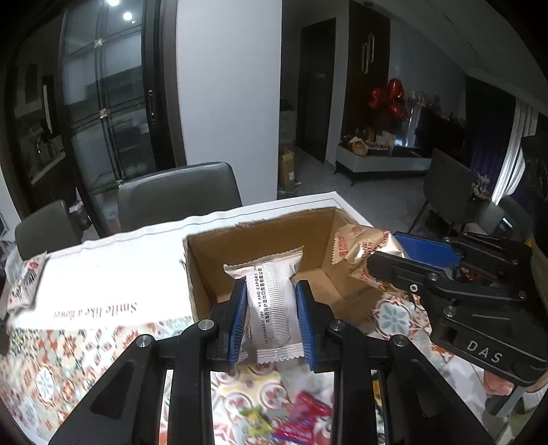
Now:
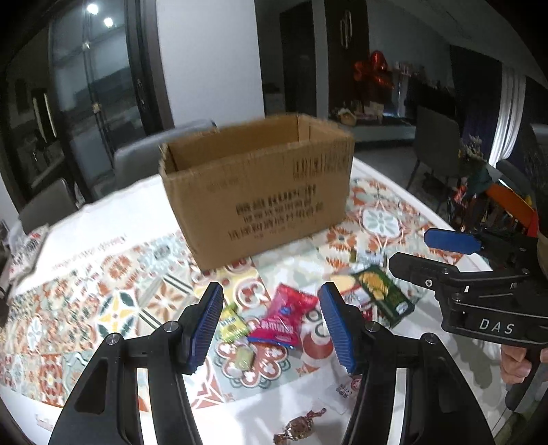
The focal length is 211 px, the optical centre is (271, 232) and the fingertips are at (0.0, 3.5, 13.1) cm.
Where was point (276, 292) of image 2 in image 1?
[296, 398]
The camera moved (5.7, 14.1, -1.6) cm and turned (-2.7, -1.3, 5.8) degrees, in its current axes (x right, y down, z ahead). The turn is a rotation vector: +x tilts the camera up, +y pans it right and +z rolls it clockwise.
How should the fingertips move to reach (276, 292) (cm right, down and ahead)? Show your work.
Same point in image 1: (296, 398)
Lens distortion: too large to triangulate
Depth by eye ~ 24.4 cm
Right of the camera ~ 0.6 cm
Down from the camera ~ 7.1 cm
From the fingertips = (right, down, depth) - fingertips = (0.6, 7.1, 24.4) - (0.0, 3.5, 13.1) = (0.6, 3.6, 11.3) cm
Between the fingers? no
